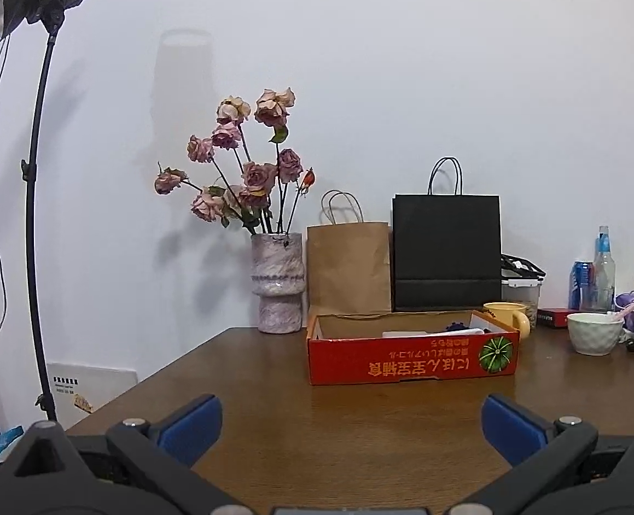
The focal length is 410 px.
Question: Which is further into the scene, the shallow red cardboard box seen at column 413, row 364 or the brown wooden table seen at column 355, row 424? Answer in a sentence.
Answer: I'd go with the shallow red cardboard box.

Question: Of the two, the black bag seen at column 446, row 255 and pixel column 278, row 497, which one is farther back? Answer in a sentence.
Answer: The black bag seen at column 446, row 255 is farther.

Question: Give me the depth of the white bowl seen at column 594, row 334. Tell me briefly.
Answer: Roughly 61.3 centimetres from the viewpoint.

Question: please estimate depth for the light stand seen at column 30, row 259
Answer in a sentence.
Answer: That's 83.3 centimetres.

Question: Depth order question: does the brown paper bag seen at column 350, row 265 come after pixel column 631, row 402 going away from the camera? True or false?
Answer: True

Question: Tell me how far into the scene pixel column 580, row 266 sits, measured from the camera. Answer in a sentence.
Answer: It's about 92.6 centimetres away.

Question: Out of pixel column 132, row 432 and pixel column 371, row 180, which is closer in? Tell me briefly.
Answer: pixel column 132, row 432

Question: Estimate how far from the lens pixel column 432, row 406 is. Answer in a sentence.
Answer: I'd say 48.4 centimetres.

